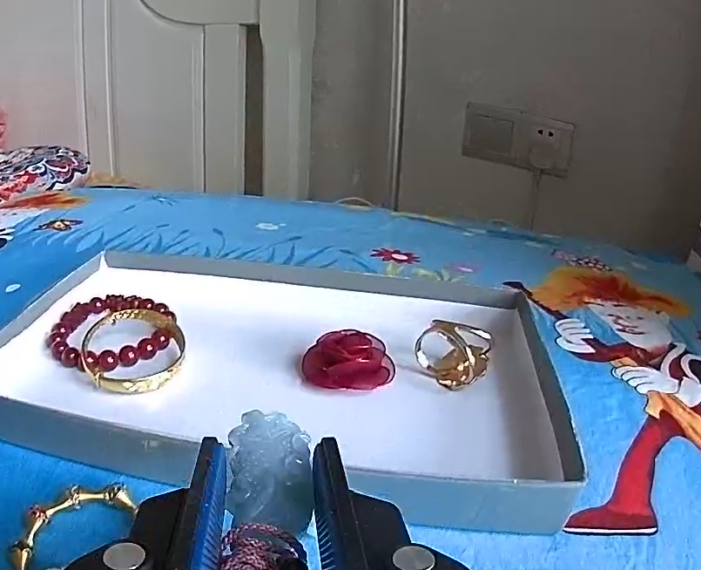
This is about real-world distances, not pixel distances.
Please give distance of point <437, 223> from point <623, 274>. A rough figure will do.
As the crow flies, point <437, 223> to point <623, 274> is 20cm.
What distance separates point <437, 223> from the camera? A rough figure will do.
Point <437, 223> lies at roughly 55cm from the camera.
is the camera less than 75cm away from point <623, 274>
(yes/no)
Yes.
camera distance: point <362, 3> less than point <542, 535>? (yes/no)
No.
Guess how far point <440, 419> is from the lens. A rough figure will do.
The scene depth at point <440, 419> is 26cm.
